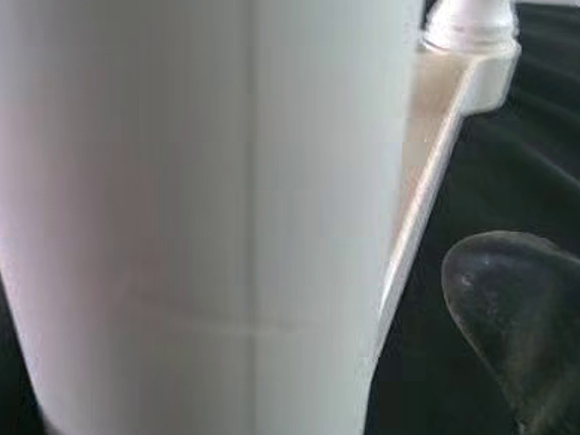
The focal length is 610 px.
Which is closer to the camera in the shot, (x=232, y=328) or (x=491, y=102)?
(x=232, y=328)

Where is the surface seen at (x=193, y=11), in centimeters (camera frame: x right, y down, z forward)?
(-0.7, -1.5, 4.4)

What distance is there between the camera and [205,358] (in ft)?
0.178

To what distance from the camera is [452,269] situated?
0.097m

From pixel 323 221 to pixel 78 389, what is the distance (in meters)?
0.030

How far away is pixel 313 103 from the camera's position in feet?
0.157

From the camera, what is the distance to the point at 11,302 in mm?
62

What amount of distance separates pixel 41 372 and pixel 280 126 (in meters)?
0.037

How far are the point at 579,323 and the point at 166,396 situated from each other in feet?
0.160

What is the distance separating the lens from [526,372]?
3.11 inches

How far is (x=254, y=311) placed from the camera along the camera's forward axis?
5.4 centimetres

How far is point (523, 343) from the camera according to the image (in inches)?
3.17

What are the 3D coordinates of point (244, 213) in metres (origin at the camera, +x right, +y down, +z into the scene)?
(-0.004, 0.000, 0.051)

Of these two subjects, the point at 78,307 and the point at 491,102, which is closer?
the point at 78,307

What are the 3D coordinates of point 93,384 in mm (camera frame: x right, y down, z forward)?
(-19, 16, 58)

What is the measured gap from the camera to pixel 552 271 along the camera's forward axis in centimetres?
7.9

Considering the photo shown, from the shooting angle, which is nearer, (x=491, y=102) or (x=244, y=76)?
(x=244, y=76)

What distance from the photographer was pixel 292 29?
0.045m

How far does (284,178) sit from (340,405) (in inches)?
1.04

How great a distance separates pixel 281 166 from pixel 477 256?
0.168ft
